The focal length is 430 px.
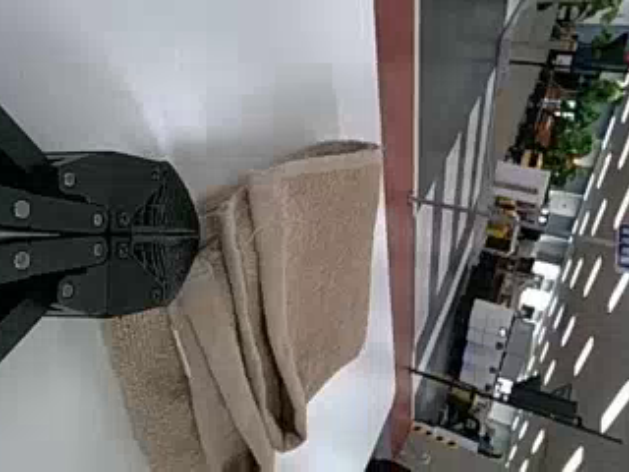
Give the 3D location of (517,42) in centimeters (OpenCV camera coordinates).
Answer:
(304.2, -289.7, 612.8)

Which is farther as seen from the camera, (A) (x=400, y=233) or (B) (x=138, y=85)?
(A) (x=400, y=233)

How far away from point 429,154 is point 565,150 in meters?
7.606

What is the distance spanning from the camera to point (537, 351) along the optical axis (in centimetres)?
990.1

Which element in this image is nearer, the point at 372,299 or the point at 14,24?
the point at 14,24

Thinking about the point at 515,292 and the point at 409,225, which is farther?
the point at 515,292

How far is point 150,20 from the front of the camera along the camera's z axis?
0.628 ft

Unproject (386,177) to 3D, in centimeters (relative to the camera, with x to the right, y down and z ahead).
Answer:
(49.4, -39.6, 288.6)

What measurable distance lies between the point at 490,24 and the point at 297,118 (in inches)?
217.69

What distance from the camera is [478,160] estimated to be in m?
6.169

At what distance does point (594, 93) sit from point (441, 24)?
10474 mm

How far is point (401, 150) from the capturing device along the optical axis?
3.064 meters

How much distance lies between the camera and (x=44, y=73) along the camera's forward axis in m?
0.162

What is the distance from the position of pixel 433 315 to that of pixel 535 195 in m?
2.913

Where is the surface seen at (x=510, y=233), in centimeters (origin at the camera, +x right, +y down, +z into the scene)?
(394.4, -6.0, 832.9)

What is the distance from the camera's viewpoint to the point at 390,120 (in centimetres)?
270.6

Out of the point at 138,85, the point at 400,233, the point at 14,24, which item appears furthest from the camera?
the point at 400,233

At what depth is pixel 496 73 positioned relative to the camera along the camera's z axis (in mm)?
5930

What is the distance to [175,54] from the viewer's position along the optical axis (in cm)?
20.5

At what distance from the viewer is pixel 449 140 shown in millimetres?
4331

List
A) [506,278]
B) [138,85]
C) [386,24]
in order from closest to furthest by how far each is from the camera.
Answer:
[138,85], [386,24], [506,278]

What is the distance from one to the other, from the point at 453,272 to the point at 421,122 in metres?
3.867

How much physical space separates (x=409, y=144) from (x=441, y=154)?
3.714 ft
